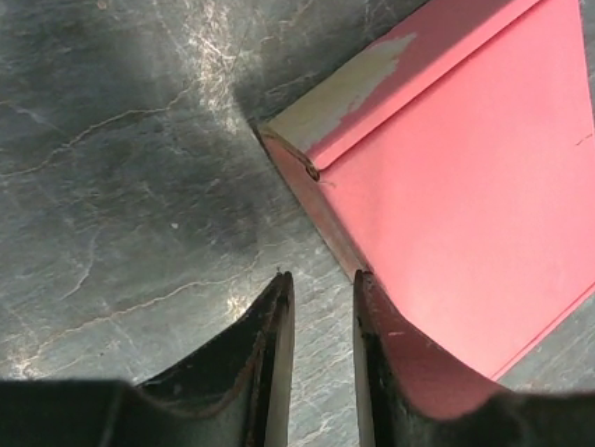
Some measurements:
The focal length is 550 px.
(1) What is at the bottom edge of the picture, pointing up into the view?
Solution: Two dark gripper fingers are at the bottom edge.
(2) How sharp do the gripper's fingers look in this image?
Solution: They look somewhat soft and blurry, especially toward the bottom edge.
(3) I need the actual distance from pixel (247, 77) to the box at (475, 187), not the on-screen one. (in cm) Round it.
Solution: 6 cm
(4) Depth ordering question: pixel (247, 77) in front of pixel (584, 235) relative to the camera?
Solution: yep
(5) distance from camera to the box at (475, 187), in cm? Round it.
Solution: 14 cm
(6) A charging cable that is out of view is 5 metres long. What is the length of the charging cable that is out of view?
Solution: The charging cable is 5 metres long.
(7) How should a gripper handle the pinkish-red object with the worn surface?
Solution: Grip it gently by an edge, so that its worn covering isn't damaged further.
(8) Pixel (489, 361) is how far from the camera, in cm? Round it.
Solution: 18 cm
